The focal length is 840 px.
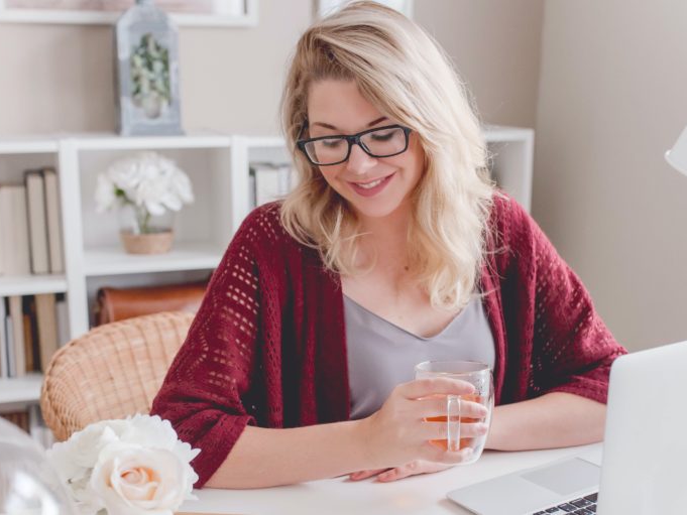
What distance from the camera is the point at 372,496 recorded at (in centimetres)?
120

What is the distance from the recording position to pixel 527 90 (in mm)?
3104

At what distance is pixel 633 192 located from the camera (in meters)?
2.60

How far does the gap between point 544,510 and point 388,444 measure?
0.23 metres

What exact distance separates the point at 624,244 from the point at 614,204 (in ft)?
0.45

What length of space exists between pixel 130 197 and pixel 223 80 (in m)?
0.53

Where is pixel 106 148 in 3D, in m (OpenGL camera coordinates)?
(-0.70, 0.32, -2.50)

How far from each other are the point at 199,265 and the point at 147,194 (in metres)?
0.27

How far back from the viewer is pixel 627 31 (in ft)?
8.48

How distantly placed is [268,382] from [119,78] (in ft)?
4.45

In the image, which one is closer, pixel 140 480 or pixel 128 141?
pixel 140 480

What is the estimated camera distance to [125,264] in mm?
2486

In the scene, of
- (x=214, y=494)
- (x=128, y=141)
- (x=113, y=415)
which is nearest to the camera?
(x=214, y=494)

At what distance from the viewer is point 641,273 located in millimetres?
2588

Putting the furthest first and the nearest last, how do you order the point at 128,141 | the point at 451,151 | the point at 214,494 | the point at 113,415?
the point at 128,141 → the point at 113,415 → the point at 451,151 → the point at 214,494

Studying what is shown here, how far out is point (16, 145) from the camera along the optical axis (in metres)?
2.32

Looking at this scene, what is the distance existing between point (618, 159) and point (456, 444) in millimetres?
1822

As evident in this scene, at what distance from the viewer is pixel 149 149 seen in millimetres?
2667

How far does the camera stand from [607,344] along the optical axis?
1.55 meters

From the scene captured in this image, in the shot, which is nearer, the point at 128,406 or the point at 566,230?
the point at 128,406

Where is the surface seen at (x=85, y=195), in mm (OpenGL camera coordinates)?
(-822, 199, -2682)

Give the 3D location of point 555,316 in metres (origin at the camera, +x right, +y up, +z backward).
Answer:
(0.40, -0.11, -1.58)

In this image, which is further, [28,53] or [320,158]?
[28,53]
